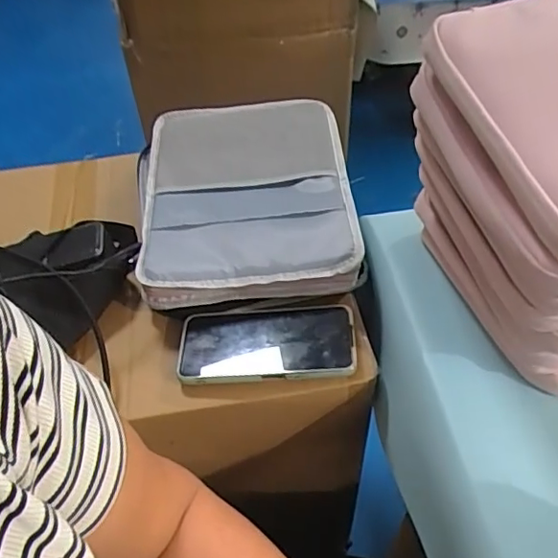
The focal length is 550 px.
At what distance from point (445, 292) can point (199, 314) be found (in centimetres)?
23.4

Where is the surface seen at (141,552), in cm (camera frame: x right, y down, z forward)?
(-8.3, 16.5, 33.2)

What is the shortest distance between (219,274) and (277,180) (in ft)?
0.466

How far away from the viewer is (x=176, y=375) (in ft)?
1.649

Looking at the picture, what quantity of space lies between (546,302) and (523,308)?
0.115 feet

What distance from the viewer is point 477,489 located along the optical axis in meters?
0.407

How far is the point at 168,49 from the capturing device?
119.9 cm

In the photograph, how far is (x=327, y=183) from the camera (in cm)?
58.5

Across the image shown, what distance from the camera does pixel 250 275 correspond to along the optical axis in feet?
1.700

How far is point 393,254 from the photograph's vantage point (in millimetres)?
560

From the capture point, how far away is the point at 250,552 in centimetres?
33.4

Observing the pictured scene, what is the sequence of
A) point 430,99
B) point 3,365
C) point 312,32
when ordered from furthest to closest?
point 312,32 → point 430,99 → point 3,365

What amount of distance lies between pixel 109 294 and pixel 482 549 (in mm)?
403

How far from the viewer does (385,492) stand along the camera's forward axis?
0.874 metres

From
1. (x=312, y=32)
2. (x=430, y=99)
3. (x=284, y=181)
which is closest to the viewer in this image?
(x=430, y=99)

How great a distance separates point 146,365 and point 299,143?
295 millimetres

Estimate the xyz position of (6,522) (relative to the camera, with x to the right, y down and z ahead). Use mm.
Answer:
(-104, 93, 211)

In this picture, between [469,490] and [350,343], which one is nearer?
[469,490]

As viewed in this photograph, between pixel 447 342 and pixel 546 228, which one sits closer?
pixel 546 228

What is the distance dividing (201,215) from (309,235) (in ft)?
0.371

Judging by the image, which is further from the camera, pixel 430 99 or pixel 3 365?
pixel 430 99

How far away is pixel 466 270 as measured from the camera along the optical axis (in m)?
0.479

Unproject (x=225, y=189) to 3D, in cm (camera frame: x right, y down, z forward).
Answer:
(-5.7, -9.7, 59.5)
